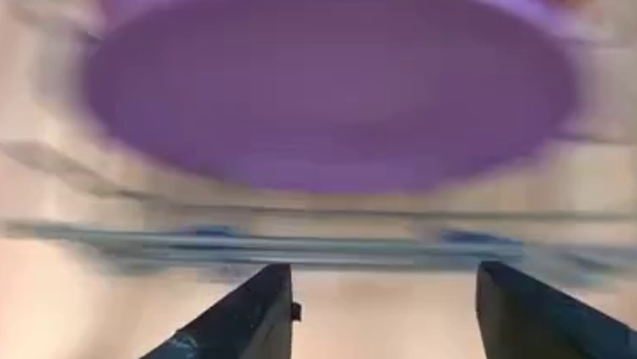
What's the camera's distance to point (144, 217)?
About 13.0 inches from the camera.
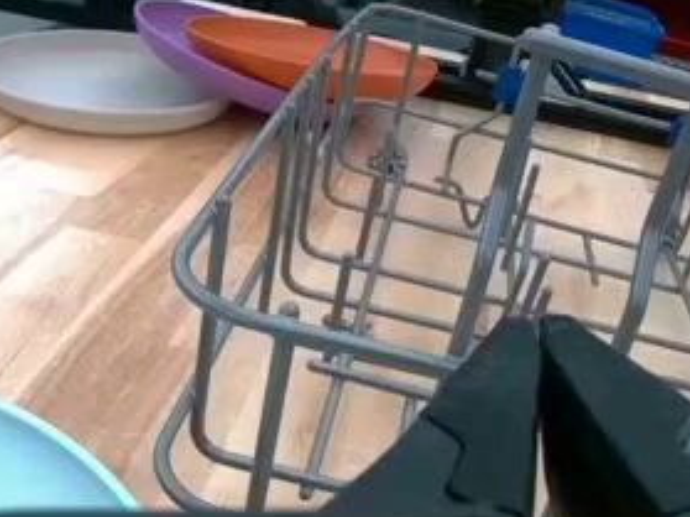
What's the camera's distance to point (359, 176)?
About 22.1 inches from the camera.
